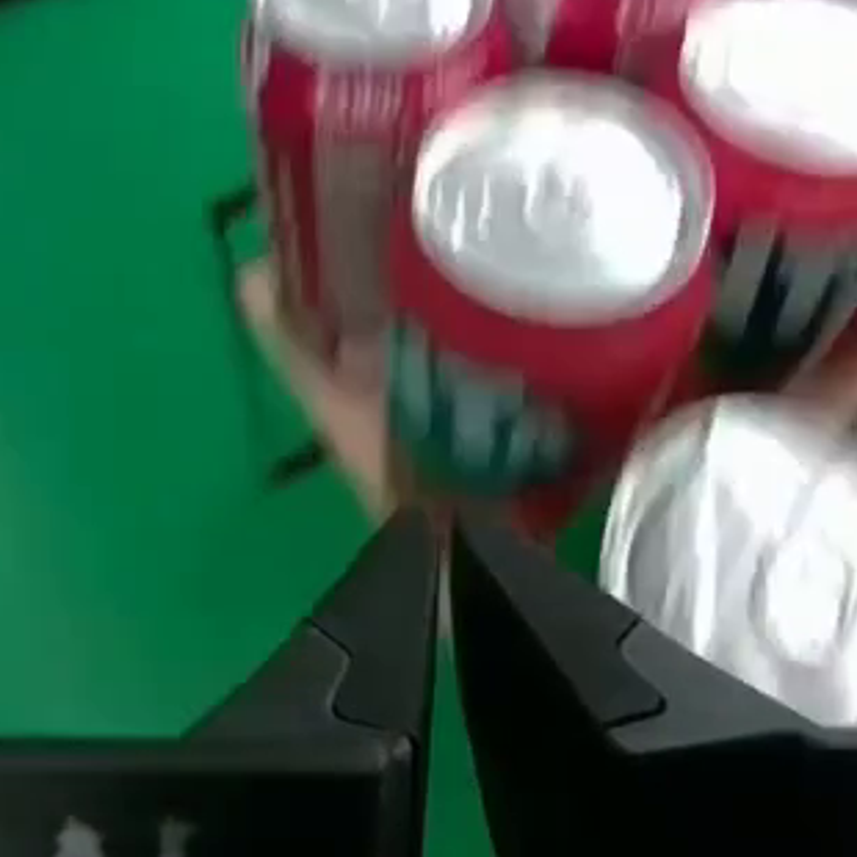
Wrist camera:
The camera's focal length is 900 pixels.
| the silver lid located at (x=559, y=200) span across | 5.4 centimeters. |
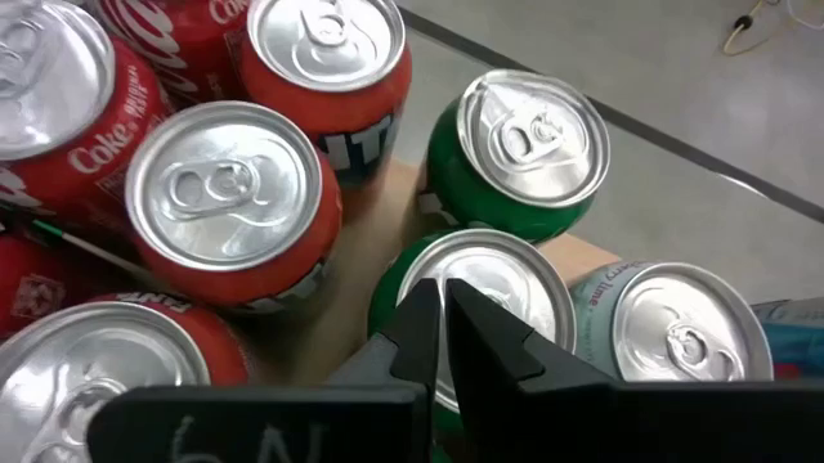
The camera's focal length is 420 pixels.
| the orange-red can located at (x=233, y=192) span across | 6.1 centimeters. |
